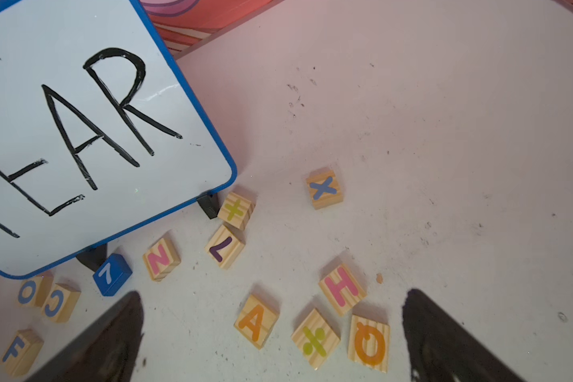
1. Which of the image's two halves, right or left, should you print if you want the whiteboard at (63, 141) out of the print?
right
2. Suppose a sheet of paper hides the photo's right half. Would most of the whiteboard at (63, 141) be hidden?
no
